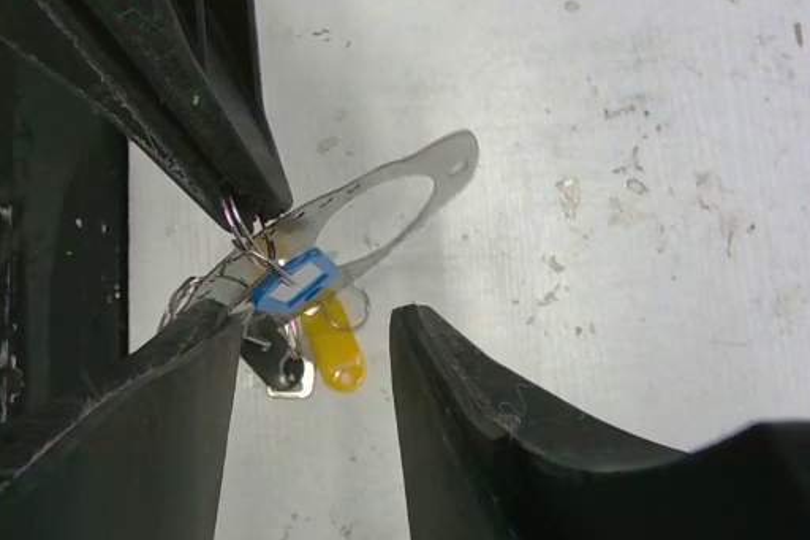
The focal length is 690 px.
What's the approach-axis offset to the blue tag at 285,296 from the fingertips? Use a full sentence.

To be level with the blue tag at 285,296, the gripper must still advance 1.1 cm.

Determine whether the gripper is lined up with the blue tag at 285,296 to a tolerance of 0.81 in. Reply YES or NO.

YES

